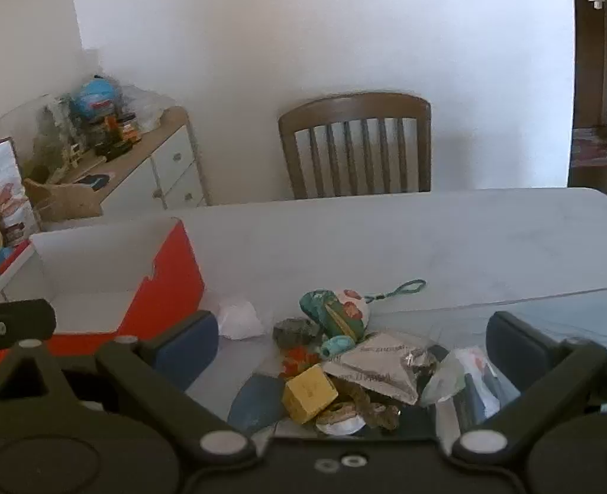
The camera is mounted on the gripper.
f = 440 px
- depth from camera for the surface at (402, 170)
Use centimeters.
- about 131 cm
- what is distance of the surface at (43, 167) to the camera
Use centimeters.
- about 97 cm
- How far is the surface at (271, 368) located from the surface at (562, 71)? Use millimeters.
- about 1291 mm
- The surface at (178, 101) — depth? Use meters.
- about 1.35 m
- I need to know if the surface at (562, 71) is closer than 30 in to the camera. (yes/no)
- no
